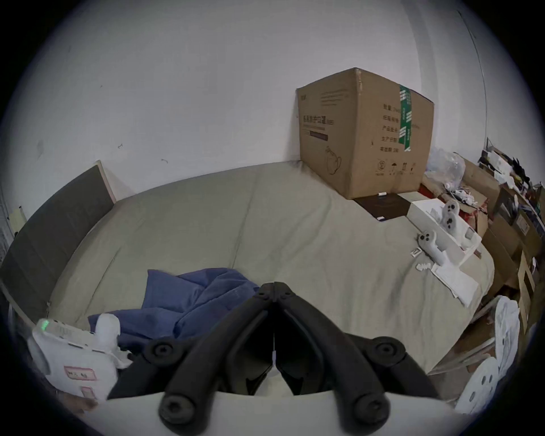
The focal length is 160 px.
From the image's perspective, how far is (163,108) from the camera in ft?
2.270

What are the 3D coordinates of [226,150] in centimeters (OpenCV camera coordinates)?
(-29.4, -43.8, 95.4)

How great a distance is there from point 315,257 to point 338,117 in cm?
52.8

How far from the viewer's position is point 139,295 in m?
0.288

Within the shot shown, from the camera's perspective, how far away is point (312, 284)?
1.035 feet

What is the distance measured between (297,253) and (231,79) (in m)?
1.005

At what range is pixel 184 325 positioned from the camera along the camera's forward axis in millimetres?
220

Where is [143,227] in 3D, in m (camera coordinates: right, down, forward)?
(-0.545, 0.038, 0.540)

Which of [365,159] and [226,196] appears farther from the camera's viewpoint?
[226,196]

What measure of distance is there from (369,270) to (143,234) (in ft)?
2.475

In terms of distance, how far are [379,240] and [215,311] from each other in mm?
445

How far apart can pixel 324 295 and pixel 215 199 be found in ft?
1.831

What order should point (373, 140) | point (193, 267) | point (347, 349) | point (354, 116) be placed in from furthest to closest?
point (373, 140) → point (354, 116) → point (193, 267) → point (347, 349)

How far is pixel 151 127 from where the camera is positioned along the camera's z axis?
0.732 meters

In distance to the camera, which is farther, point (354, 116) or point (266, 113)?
point (266, 113)

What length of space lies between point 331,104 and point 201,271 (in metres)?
0.747

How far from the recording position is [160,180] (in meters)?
0.944

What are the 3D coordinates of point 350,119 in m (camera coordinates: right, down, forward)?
(0.272, -0.347, 0.454)

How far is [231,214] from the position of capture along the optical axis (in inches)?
21.90

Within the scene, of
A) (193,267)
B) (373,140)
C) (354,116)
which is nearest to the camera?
(193,267)

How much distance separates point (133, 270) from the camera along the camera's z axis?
356 mm

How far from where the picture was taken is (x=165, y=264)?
14.83 inches
